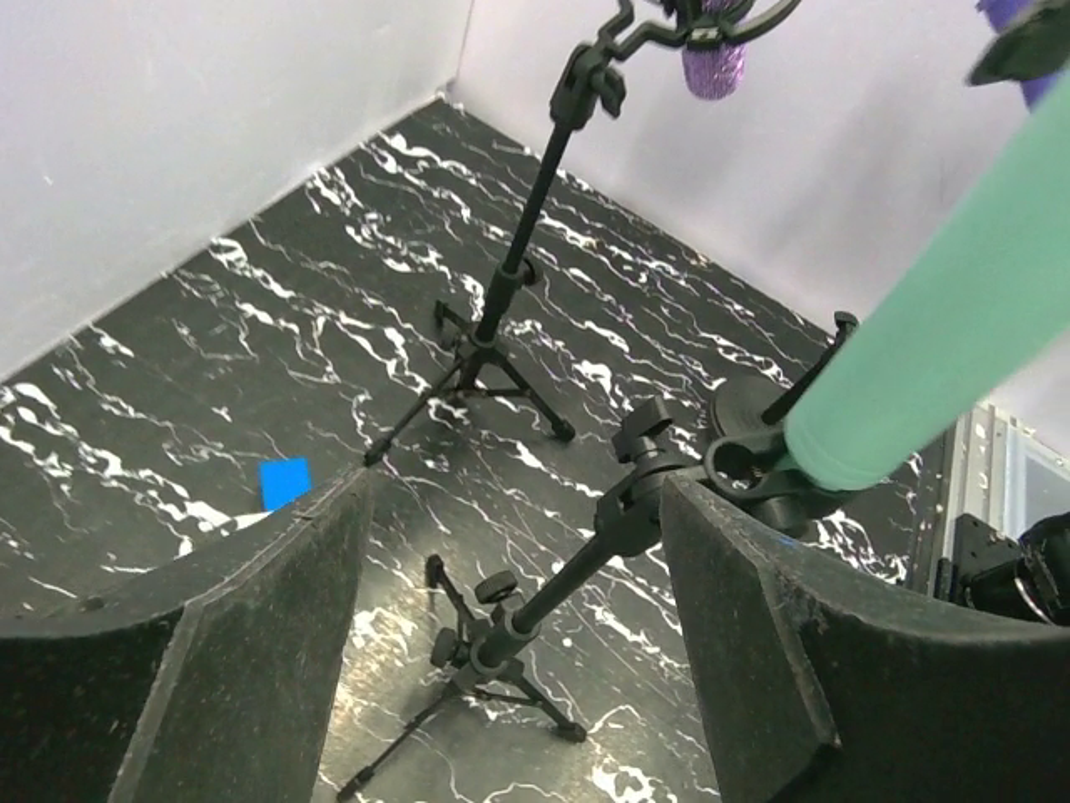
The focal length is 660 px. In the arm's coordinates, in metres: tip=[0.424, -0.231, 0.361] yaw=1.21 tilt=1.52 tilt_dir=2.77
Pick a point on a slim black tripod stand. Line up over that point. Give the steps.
Slim black tripod stand: pixel (552, 586)
Going straight down, the gripper lands at: (375, 745)
Error right in the image ≈ 0.049 m
Error up in the image ≈ 0.028 m
Image right, in the arm's axes = (cos(yaw), sin(yaw)) = (cos(1.21), sin(1.21)) = (0.353, 0.936)
Image up, in the arm's axes = (-sin(yaw), cos(yaw)) = (-0.936, 0.353)
Move = error right × image right + error up × image up = 0.049 × (0.353, 0.936) + 0.028 × (-0.936, 0.353) = (-0.009, 0.056) m
Goal = tip + move = (0.424, -0.231) + (-0.009, 0.056) = (0.415, -0.175) m
Length of the move = √((-0.009)² + 0.056²) = 0.057 m
Lined up before moving (within 0.02 m)? 0.057 ≥ 0.02, so no
